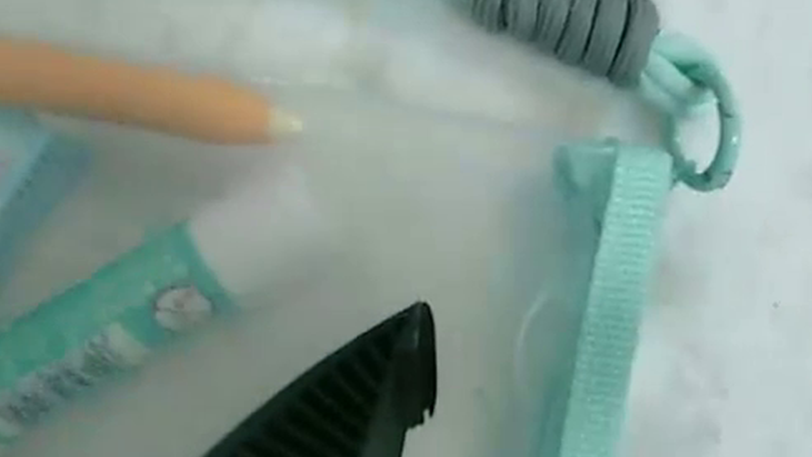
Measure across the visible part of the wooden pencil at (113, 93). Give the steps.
Actual size ≈ 1.2 cm
Opposite edges: (108, 122), (119, 60)
Apparent size = sqrt((119 - 108)^2 + (122 - 60)^2) = 63 px
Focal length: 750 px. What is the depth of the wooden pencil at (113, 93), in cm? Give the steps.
Distance = focal length * actual size / apparent size = 750 * 1.2 / 63 = 14.3 cm
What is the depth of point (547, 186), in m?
0.148
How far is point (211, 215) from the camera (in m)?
0.139
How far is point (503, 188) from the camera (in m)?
0.148
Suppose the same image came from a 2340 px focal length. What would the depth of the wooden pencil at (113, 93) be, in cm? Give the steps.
Distance = focal length * actual size / apparent size = 2340 * 1.2 / 63 = 44.6 cm
